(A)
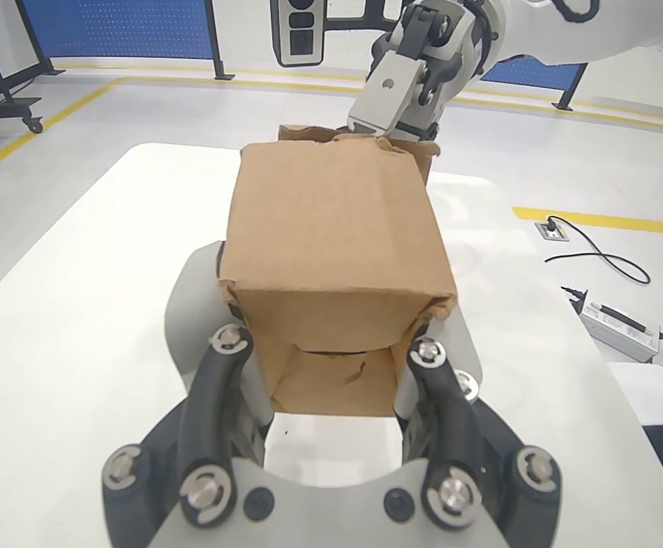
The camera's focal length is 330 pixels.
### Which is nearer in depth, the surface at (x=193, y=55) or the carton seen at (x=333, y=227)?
carton seen at (x=333, y=227)

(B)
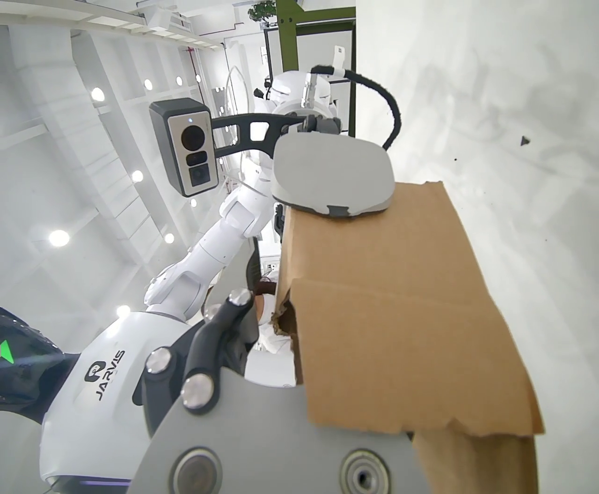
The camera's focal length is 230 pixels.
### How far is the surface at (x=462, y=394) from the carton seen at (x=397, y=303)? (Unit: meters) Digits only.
0.03

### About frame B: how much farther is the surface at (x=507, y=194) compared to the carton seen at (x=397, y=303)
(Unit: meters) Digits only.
0.11

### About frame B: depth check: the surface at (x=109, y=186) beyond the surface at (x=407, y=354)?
yes

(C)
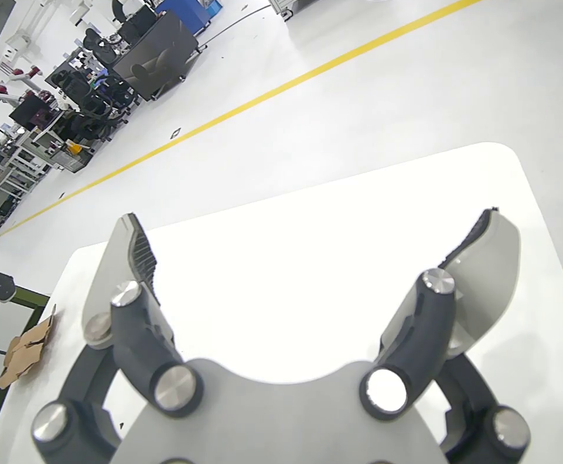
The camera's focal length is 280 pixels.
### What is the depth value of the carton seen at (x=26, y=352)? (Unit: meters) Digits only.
0.62

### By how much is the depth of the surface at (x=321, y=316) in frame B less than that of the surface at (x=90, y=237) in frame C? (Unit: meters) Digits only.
2.02

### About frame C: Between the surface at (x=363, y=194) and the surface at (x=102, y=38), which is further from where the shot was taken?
surface at (x=102, y=38)

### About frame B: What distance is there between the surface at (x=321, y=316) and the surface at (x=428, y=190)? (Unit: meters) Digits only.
0.09

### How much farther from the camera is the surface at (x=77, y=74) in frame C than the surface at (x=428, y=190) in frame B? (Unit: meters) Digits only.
2.21

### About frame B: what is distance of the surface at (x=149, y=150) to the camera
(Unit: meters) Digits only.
4.24

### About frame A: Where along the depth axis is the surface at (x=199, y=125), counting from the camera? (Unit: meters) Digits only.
2.04

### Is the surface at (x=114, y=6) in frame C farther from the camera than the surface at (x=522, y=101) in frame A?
no

